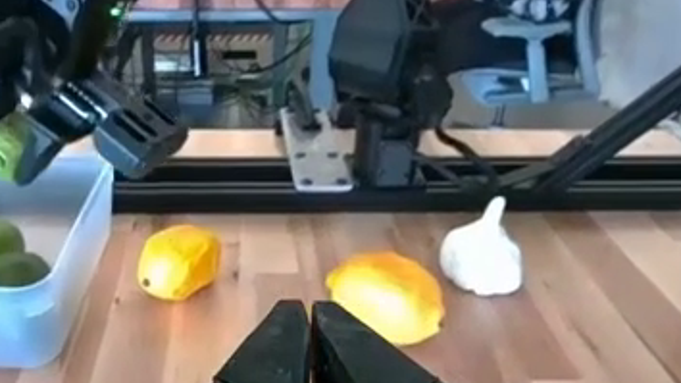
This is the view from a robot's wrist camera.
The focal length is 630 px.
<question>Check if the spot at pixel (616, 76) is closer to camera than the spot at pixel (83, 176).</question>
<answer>No.</answer>
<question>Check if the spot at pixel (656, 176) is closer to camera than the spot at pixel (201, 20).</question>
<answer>Yes.</answer>
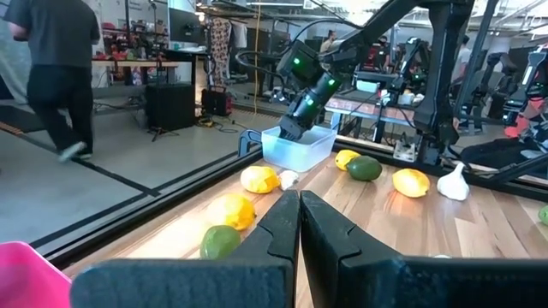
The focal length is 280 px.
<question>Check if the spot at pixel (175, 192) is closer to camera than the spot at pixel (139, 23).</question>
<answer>Yes.</answer>
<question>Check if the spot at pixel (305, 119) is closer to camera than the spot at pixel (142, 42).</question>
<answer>Yes.</answer>
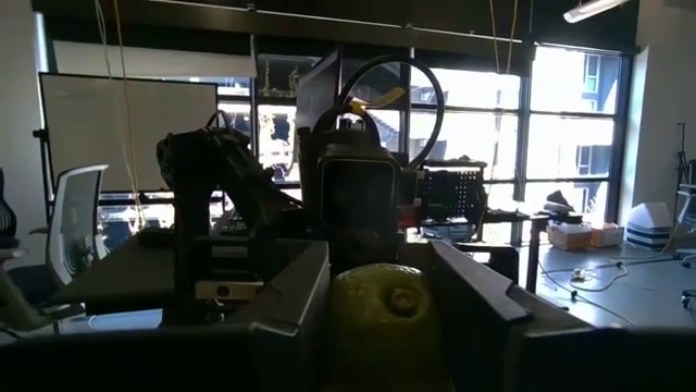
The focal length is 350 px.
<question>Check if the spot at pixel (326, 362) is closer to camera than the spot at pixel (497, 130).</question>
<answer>Yes.</answer>
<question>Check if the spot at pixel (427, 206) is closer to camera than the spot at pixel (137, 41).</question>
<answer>Yes.</answer>
